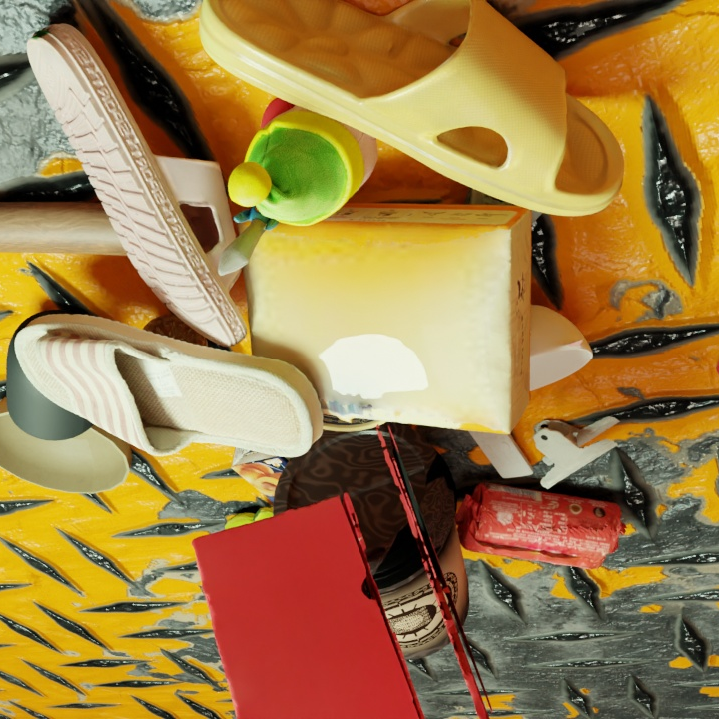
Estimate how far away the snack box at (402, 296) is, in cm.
63.7
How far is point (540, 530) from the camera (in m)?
0.902
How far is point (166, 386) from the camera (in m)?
0.651
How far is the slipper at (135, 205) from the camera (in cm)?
62.4
